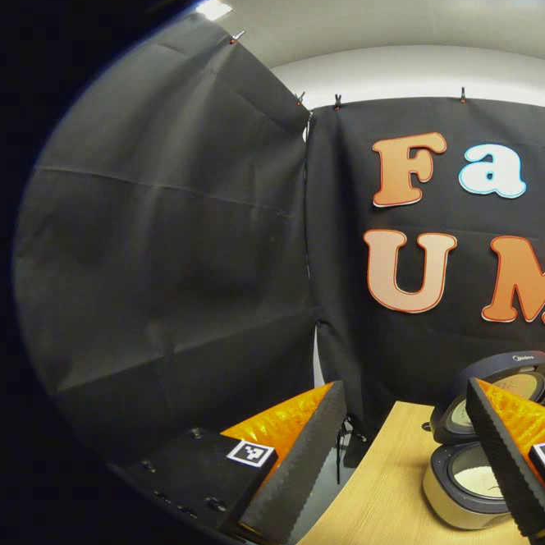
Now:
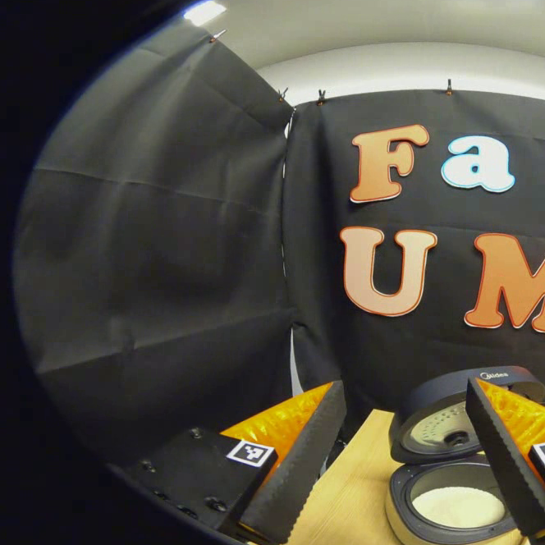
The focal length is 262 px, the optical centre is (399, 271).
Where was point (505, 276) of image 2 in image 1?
[518, 275]
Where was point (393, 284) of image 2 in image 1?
[415, 283]
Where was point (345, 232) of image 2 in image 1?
[368, 235]
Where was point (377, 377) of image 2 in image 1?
[400, 370]
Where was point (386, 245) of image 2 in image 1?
[408, 246]
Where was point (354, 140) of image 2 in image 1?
[375, 146]
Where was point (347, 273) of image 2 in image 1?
[371, 273]
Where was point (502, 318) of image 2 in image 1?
[516, 313]
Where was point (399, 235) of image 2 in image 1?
[421, 238]
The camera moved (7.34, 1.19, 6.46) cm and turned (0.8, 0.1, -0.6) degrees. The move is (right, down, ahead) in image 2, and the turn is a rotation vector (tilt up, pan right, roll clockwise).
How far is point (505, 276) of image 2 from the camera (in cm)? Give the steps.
In image 1: (518, 275)
Lens distortion: too large to triangulate
Depth by eye: about 72.3 cm
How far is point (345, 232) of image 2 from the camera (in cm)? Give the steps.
In image 1: (368, 235)
Lens distortion: too large to triangulate
Depth by eye: about 88.2 cm
